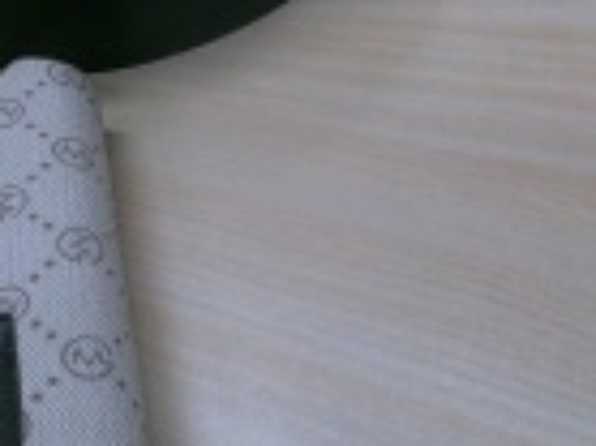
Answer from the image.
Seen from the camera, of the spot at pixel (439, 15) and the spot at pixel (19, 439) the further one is the spot at pixel (439, 15).
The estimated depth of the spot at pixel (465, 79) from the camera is 19.9 centimeters.
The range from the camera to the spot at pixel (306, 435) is 15.9 centimeters.
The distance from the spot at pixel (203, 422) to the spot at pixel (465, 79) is 9.0 centimeters.
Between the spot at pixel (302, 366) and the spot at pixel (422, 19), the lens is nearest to the spot at pixel (302, 366).
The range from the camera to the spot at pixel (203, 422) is 16.5 centimeters.
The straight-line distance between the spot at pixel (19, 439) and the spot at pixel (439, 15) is 15.0 centimeters.
